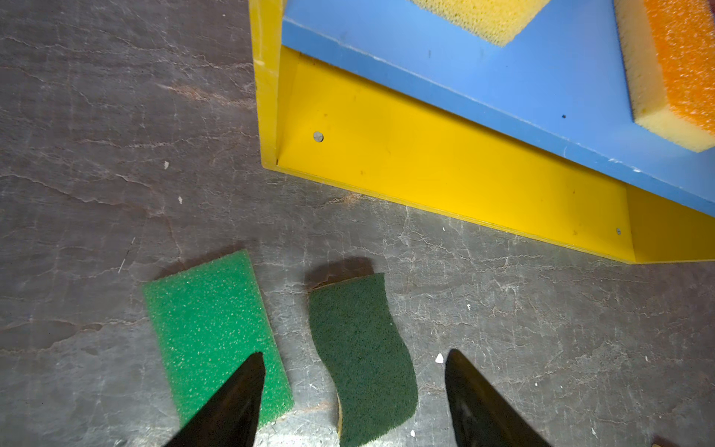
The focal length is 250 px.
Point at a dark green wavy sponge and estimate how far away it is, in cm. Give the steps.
Pixel: (364, 355)
Edge pixels: (327, 369), (407, 349)
Size in the image = √((407 − 327)² + (369 − 349)²) = 82 px
True size ≈ 6.9 cm
Depth = focal length × true size ÷ size in the image = 250 × 6.9 ÷ 82 = 21.0 cm
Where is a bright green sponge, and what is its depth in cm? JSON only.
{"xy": [217, 332], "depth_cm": 17.6}
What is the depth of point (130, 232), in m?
0.187
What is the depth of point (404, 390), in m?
0.206
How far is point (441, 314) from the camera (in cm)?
25.4
